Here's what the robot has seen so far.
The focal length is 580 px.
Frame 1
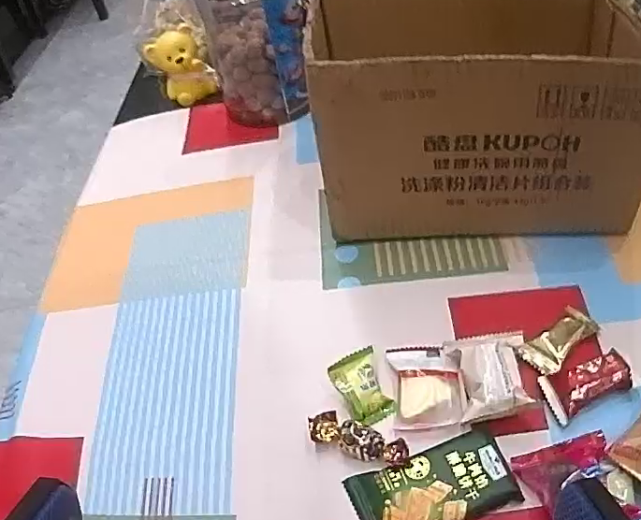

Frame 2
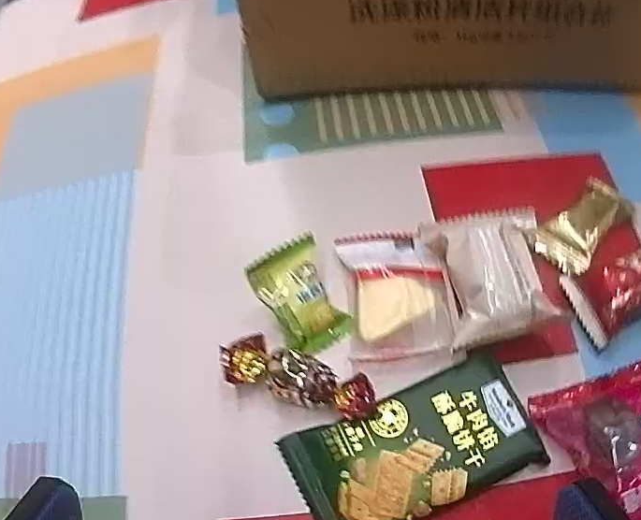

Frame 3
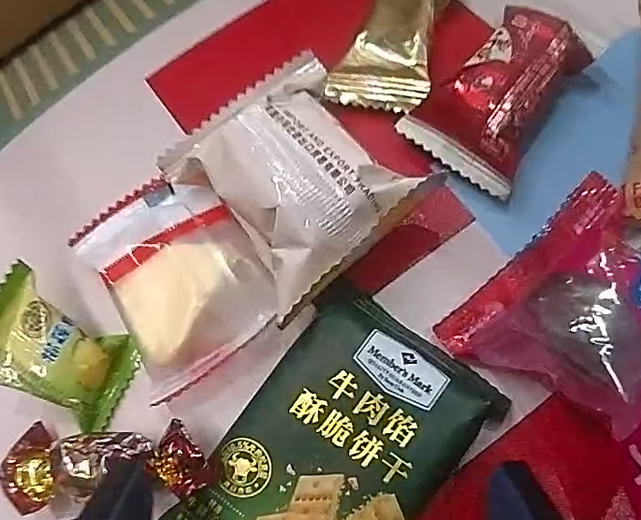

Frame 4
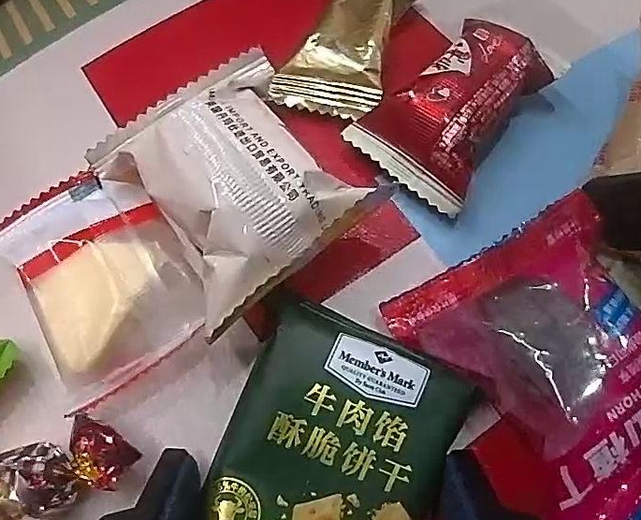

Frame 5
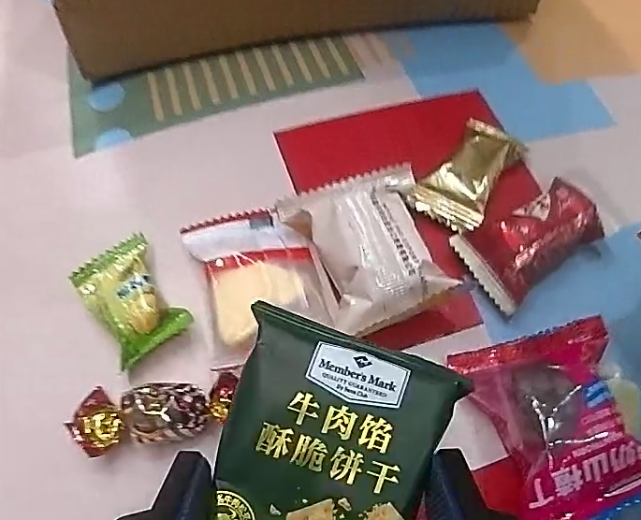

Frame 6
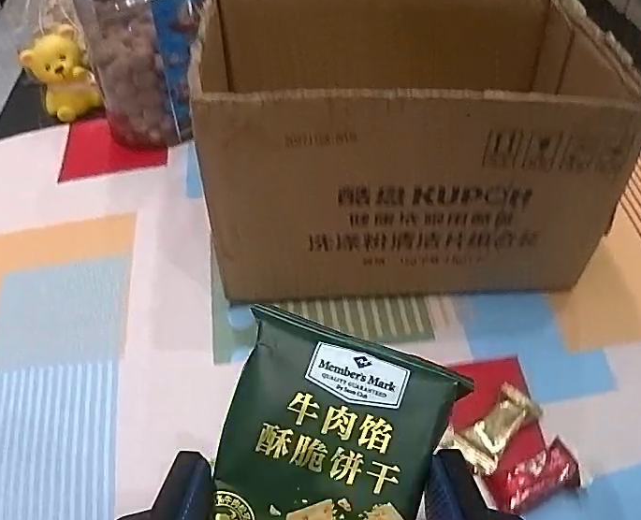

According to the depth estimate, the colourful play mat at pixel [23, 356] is 332 mm from the camera.
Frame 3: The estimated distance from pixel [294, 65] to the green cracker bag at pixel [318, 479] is 103 mm.
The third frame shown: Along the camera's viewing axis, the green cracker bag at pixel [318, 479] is 119 mm out.
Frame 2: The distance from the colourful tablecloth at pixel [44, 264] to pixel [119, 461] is 114 mm.
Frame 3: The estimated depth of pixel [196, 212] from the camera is 148 mm.
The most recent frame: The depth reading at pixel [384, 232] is 307 mm.
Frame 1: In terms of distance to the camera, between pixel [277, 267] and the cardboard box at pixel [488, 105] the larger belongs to pixel [277, 267].
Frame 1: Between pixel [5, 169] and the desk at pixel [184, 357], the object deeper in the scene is pixel [5, 169].
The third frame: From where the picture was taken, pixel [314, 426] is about 123 mm away.
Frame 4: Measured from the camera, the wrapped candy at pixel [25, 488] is 104 mm away.
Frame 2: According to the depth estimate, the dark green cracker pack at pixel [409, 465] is 189 mm from the camera.
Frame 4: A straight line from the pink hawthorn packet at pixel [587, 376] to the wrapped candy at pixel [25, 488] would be 116 mm long.
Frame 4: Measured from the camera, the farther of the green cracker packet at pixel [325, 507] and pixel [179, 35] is pixel [179, 35].
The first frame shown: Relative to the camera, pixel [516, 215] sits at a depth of 390 mm.
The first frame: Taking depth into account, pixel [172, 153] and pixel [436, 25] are 273 mm apart.
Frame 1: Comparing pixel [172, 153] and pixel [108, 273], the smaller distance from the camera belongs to pixel [108, 273].
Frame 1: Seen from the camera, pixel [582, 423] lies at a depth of 308 mm.
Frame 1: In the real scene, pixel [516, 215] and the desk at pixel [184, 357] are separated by 251 mm, point to point.
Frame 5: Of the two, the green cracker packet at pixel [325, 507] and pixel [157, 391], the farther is pixel [157, 391].
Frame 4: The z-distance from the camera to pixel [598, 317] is 101 mm.
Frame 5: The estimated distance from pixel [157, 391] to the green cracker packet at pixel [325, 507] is 80 mm.
